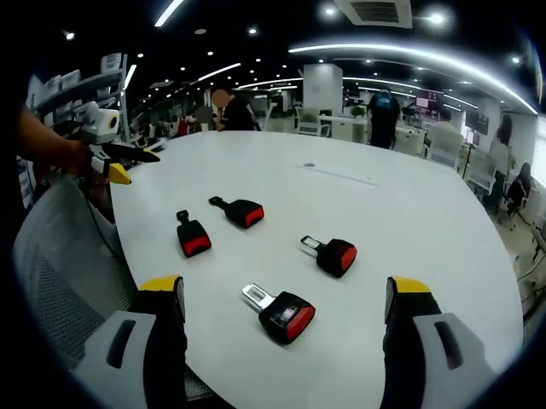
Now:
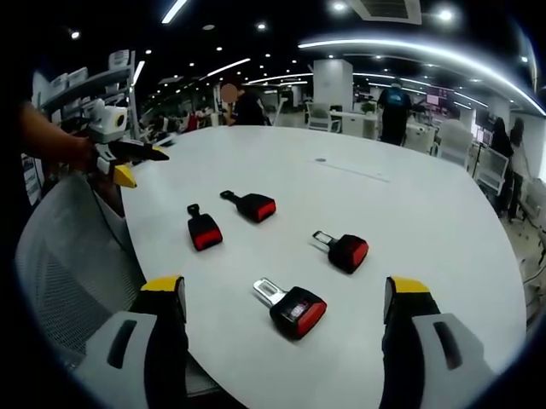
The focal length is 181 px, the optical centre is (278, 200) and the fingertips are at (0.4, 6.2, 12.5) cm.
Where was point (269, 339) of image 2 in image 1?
[259, 343]
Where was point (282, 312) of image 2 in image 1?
[271, 317]
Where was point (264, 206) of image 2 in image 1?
[252, 212]
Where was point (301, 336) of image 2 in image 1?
[291, 341]
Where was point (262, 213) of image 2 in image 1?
[250, 219]
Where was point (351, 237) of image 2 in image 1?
[338, 241]
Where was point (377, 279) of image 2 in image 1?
[366, 282]
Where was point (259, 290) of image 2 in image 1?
[248, 295]
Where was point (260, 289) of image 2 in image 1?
[249, 294]
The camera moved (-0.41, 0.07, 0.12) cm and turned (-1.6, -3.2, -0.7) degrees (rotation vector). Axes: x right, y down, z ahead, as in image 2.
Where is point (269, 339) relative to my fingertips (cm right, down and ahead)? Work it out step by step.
Match in image 1: (259, 343)
Lens distortion: too large to triangulate
Depth by eye ~ 15.3 cm
Right of the camera ~ -1.0 cm
Down from the camera ~ 15.1 cm
Offset = (right, down, depth) - fingertips = (-1.0, 15.1, 15.3) - (0.4, 6.2, 12.5) = (-1.4, 8.9, 2.8) cm
Would the fingertips close on that exact spot? no
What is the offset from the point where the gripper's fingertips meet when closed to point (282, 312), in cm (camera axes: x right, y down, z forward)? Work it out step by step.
Match in image 1: (271, 317)
Lens distortion: too large to triangulate
Depth by eye ~ 16.0 cm
Right of the camera ~ 0.4 cm
Down from the camera ~ 11.5 cm
Offset = (right, down, depth) - fingertips = (0.4, 11.5, 16.0) - (0.4, 6.2, 12.5) = (0.0, 5.3, 3.5) cm
Would the fingertips close on that exact spot? no
